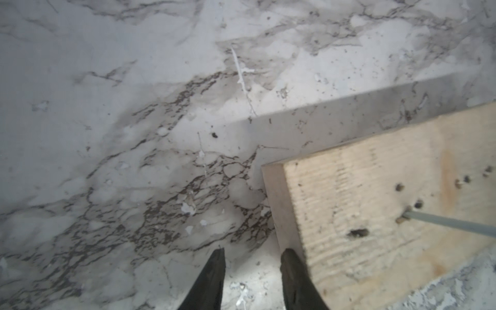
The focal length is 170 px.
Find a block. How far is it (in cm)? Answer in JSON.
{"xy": [376, 214], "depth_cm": 9.3}
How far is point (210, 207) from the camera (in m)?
0.110
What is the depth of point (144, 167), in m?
0.104
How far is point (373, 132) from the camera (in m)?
0.139
